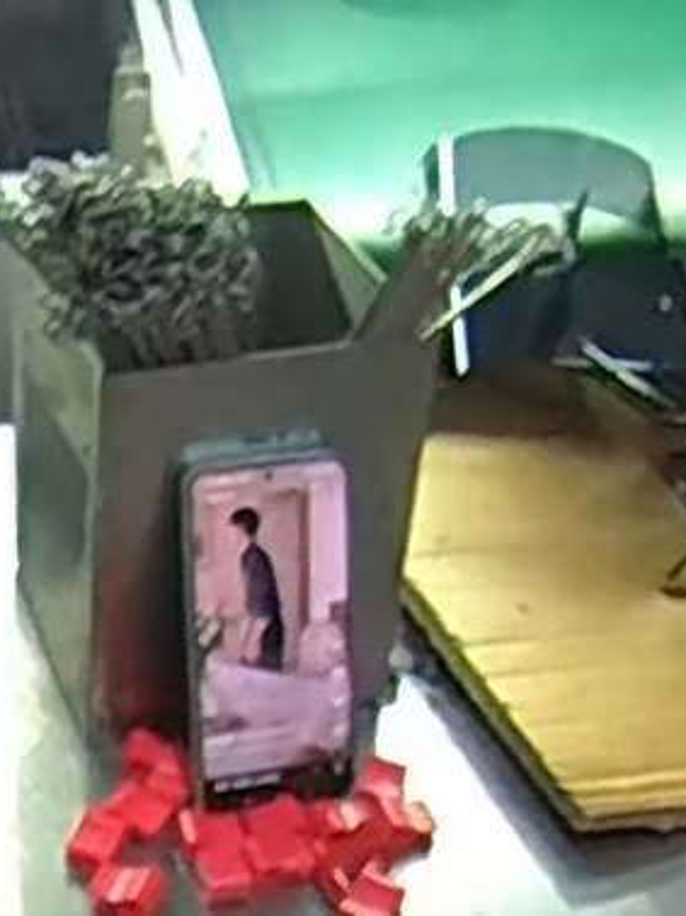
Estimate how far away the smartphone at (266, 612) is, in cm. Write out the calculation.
Edge pixels: (262, 435), (281, 787)
Actual size across the view ≈ 15.3 cm
Apparent size = sqrt((281 - 262)^2 + (787 - 435)^2) = 353 px
Focal length ≈ 1690 px
Depth = focal length * actual size / apparent size = 1690 * 15.3 / 353 = 73.2 cm
